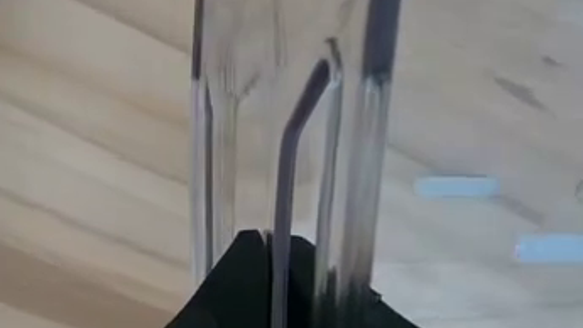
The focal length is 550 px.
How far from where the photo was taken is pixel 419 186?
0.278m

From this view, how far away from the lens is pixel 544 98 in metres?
0.285

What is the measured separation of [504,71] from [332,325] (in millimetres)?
241

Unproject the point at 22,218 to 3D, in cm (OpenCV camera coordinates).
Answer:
(-12.8, 2.6, 24.6)

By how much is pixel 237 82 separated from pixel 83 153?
3.17 inches

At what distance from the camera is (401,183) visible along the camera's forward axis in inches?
10.88

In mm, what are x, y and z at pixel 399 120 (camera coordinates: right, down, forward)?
(51, -21, 273)

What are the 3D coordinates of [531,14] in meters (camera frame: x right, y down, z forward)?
(0.115, -0.073, 0.280)

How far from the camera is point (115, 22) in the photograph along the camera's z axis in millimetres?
244

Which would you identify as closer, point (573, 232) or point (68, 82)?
point (68, 82)

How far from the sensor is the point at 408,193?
27.8cm

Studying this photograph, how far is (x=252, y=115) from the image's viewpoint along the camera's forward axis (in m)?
0.266

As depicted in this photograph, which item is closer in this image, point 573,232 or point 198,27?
point 198,27

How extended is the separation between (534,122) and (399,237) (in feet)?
0.286

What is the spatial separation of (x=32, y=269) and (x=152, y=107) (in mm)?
97

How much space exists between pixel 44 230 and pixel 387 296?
0.171 m

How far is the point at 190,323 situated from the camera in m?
0.066

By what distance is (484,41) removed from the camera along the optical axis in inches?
10.88

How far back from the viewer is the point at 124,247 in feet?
0.840

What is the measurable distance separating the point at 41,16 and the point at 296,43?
0.120 m
